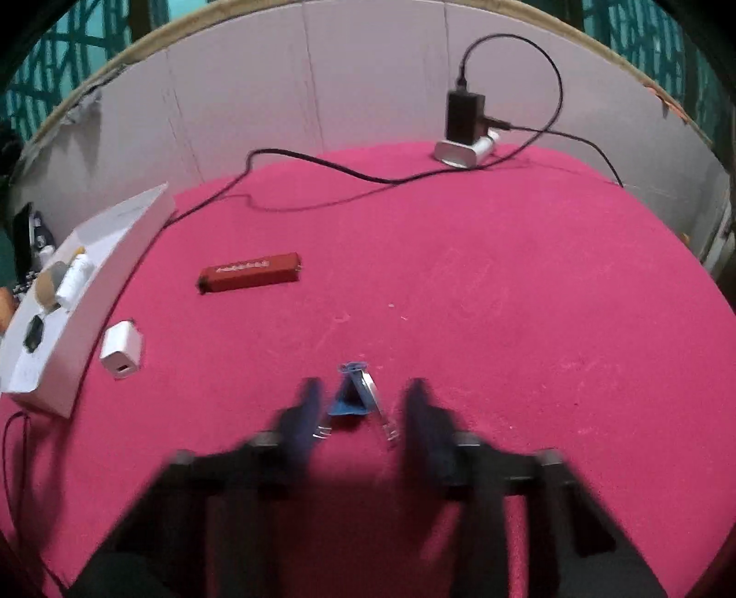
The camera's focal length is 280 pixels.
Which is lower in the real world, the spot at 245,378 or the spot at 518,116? spot at 245,378
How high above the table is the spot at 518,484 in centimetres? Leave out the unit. 4.1
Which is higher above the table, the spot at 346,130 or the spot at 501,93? spot at 501,93
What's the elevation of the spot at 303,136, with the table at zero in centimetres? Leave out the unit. 3.2
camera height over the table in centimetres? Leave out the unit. 12.5
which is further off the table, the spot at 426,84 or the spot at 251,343 spot at 426,84
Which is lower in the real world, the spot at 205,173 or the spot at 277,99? spot at 205,173
